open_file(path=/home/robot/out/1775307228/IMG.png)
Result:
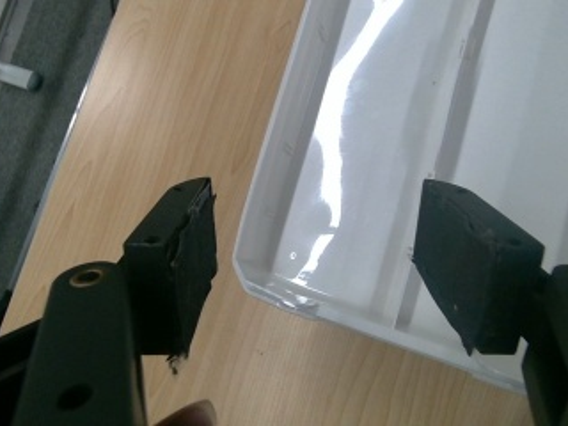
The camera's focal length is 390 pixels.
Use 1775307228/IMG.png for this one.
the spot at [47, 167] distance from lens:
54 inches.
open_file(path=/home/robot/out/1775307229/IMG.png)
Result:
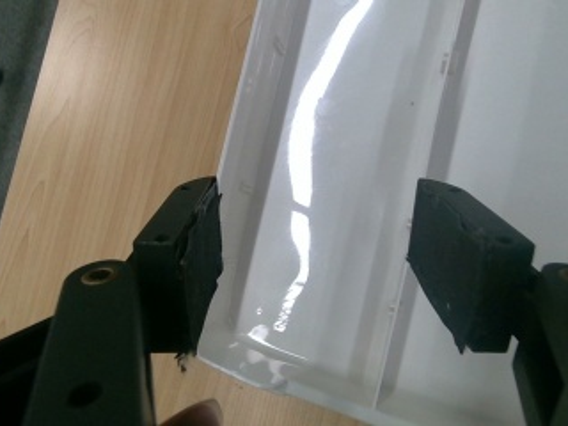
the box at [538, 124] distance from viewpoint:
6 inches.
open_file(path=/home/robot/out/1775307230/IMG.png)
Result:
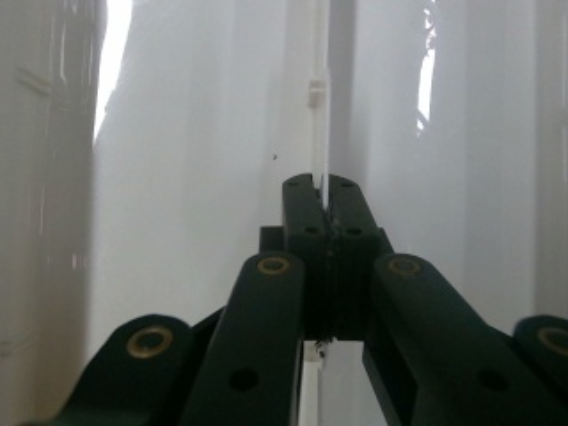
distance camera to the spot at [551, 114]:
7 inches.
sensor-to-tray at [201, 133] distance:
7 inches.
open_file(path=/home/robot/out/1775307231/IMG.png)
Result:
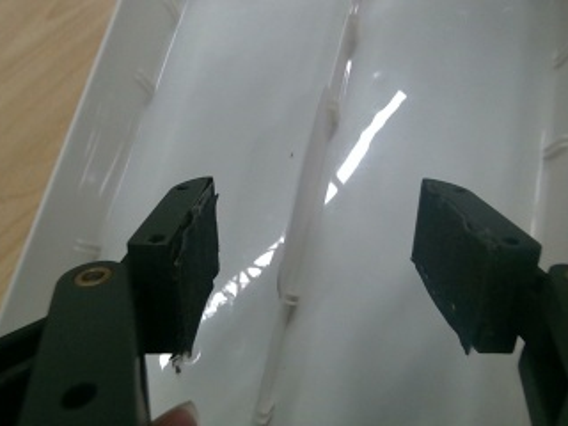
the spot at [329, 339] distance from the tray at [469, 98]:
4 inches.
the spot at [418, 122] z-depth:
6 inches.
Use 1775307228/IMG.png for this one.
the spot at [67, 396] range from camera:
2 inches.
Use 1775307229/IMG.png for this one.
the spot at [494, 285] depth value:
3 inches.
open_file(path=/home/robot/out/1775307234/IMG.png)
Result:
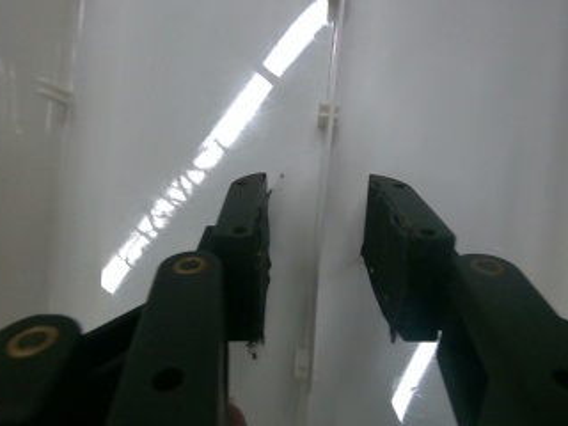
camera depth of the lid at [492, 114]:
5 inches.
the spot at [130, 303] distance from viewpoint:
5 inches.
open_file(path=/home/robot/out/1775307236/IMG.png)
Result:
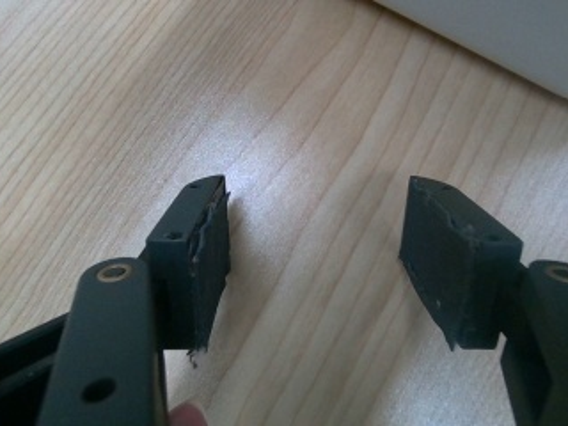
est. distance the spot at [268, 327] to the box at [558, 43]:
4 inches.
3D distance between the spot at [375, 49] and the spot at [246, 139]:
2 inches.
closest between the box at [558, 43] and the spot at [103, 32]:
The box at [558, 43].
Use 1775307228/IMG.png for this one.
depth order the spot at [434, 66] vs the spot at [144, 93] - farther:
The spot at [144, 93].
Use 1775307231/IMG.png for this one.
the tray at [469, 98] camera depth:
6 inches.
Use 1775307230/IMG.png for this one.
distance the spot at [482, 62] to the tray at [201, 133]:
5 inches.
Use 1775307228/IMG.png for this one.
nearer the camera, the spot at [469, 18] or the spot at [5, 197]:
The spot at [469, 18].
